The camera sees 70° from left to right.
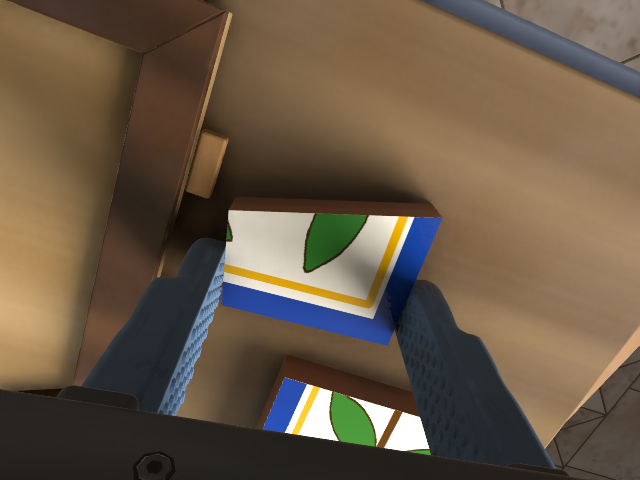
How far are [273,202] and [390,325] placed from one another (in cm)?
5.6

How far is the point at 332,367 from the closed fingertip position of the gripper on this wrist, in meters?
0.041

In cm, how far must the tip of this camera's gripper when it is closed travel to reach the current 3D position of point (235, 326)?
3.6

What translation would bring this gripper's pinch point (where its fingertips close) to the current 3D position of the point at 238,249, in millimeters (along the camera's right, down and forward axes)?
(-23, -12, -13)

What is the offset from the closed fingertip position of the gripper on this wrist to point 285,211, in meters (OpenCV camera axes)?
(-0.008, -0.024, -0.016)

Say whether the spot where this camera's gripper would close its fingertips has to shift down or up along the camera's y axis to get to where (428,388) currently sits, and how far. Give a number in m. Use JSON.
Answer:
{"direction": "down", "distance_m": 0.023}

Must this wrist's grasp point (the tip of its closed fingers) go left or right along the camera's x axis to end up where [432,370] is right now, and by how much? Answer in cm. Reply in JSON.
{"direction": "right", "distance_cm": 3.1}

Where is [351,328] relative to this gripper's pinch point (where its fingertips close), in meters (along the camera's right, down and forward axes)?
(0.012, 0.014, -0.001)

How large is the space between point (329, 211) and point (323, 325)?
39 millimetres

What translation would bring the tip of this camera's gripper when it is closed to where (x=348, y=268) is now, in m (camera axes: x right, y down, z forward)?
(0.011, -0.006, -0.009)

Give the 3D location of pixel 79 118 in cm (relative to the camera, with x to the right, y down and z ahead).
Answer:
(-6.9, -3.5, 13.0)

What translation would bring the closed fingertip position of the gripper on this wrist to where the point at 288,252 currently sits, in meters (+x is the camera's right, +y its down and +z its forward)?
(-0.008, -0.011, -0.012)

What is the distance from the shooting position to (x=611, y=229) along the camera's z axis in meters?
0.153

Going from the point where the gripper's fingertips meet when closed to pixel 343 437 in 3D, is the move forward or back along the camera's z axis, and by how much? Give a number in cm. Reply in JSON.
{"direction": "forward", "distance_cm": 1.9}

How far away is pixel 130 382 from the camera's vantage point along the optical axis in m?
0.081

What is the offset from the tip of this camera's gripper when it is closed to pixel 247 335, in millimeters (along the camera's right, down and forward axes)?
(-25, 20, 16)

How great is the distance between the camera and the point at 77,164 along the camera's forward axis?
0.135m

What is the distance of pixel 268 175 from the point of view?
0.472ft

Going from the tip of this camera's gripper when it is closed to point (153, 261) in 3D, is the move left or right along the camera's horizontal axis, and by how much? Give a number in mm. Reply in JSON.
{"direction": "left", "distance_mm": 51}

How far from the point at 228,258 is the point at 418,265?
0.059m
